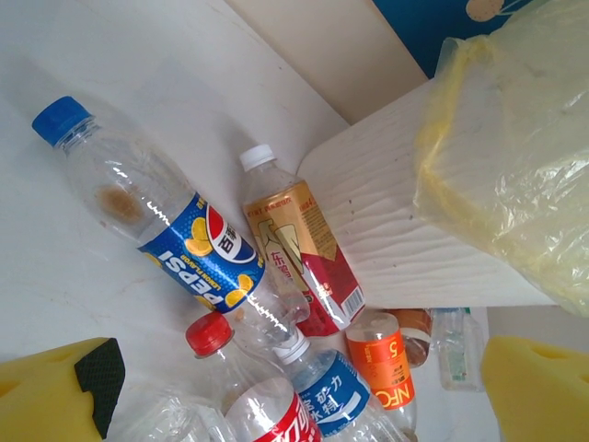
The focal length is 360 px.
Does pixel (168, 407) fall at a range of less than 20 centimeters from the camera? True or false? false
What's the camera depth reading for pixel (434, 359) (centimeters)? Round it. Leave out the unit. 56
Depth check: which is nearer the camera, pixel (469, 376) or pixel (380, 183)? pixel (380, 183)
Compute the depth of pixel (170, 31) in camera coordinates. (Unit: centimeters) Round it. Leave out the unit. 34
Depth estimate for pixel (519, 425), please. (Unit: centimeters) Round it. Leave out the unit. 8
Estimate the distance from the camera to pixel (72, 385). (Unit: centimeters) Round it. Leave out the unit. 8
Using depth, how far is pixel (434, 359) from pixel (519, 425) (centimeters)? Round it. Leave out the unit. 53
